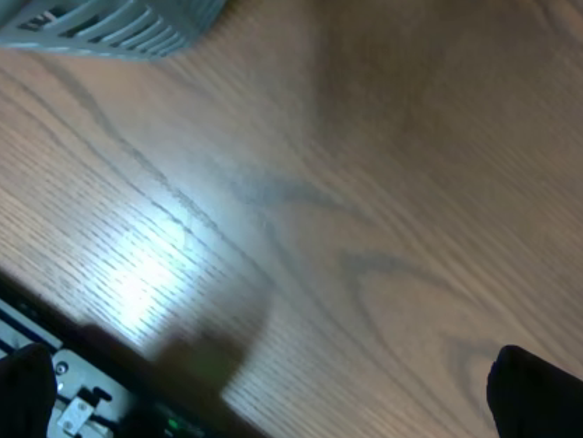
The range from the camera to the black rail seen at <3, 329> is 32.8 centimetres.
Taking depth into account, the black rail seen at <3, 329> and the spot at <44, 377> are 29.1 centimetres apart.
Measured point to point, the spot at <134, 212> and the spot at <372, 107> are 18.9 centimetres apart.
The distance from the camera to the spot at <305, 163> is 32.9 centimetres.
Between the spot at <44, 377> and the spot at <134, 212>, the one lying at greater depth is the spot at <134, 212>.
The spot at <259, 63> sits 31.5 centimetres from the camera.
The distance separating the spot at <248, 111> and the spot at <167, 171> is roughly 7.3 centimetres.
The spot at <248, 111> sits 32.1 centimetres from the camera.
